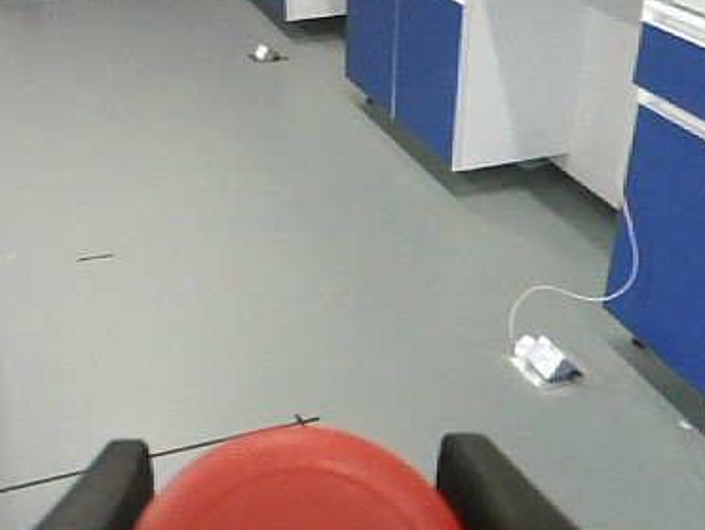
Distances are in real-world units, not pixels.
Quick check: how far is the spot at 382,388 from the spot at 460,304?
13.6 inches.
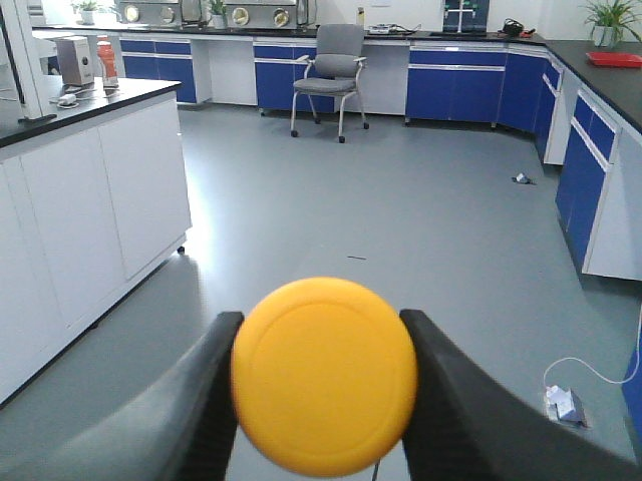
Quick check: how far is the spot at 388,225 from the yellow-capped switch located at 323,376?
102.6 inches.
